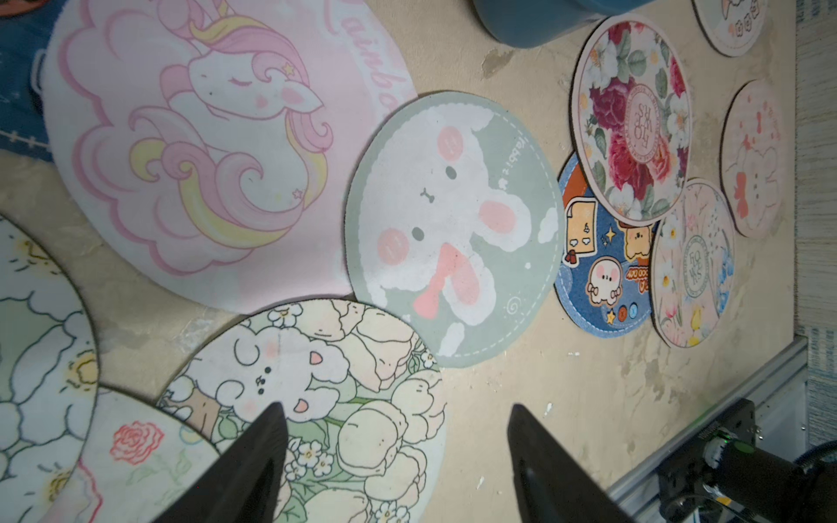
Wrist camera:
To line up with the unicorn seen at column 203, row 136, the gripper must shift left.
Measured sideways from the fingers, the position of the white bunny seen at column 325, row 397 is five centimetres left.
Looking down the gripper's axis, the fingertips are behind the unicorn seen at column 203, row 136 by nine centimetres.
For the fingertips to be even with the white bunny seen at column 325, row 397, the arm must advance six centimetres.
